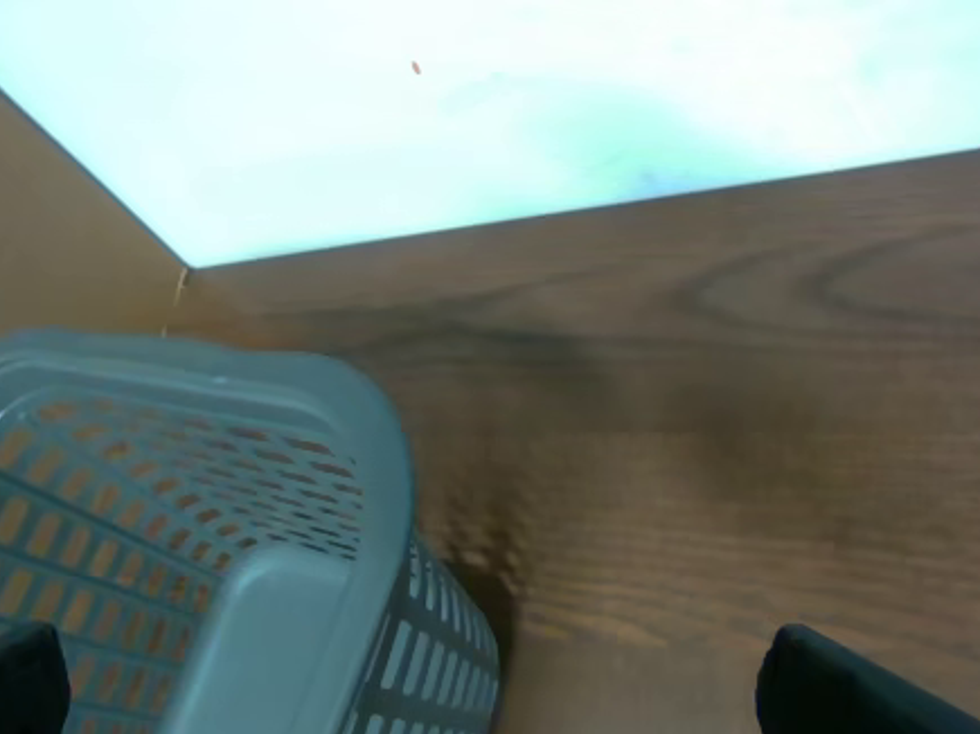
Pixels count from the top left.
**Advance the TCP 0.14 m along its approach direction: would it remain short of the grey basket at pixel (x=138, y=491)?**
yep

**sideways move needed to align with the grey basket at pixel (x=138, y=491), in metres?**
left: 0.172 m

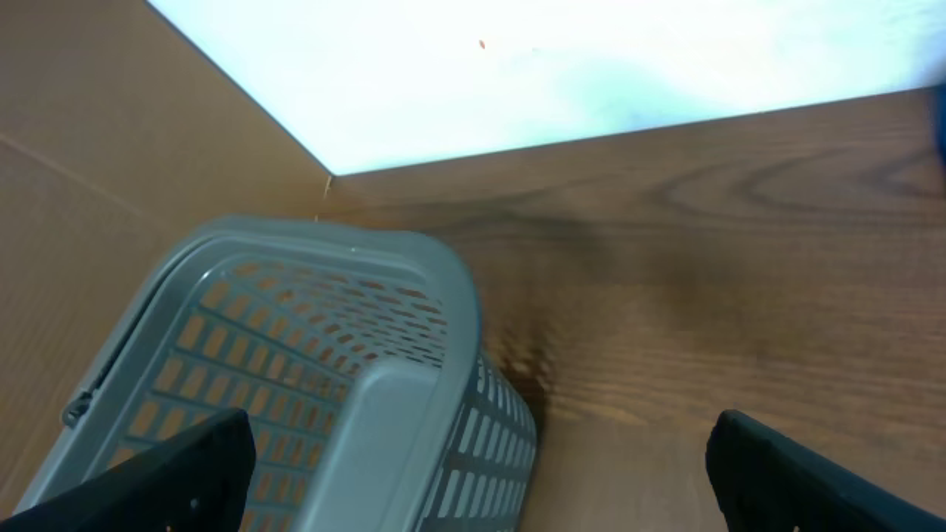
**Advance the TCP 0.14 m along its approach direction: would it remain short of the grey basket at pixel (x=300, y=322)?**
yep

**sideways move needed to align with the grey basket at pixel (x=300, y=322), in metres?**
left: 0.172 m

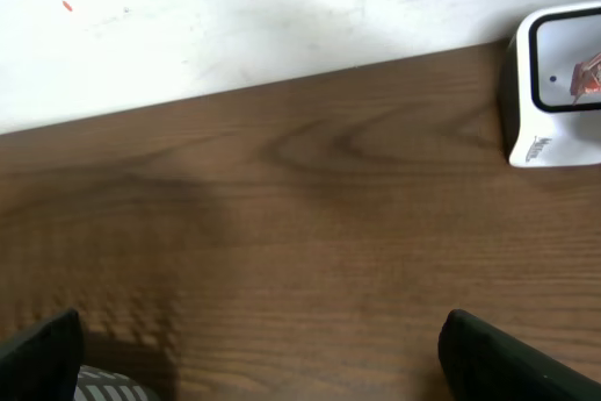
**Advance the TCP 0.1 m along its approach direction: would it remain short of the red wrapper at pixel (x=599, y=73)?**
yep

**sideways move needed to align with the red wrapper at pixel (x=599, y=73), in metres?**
right: 0.269 m

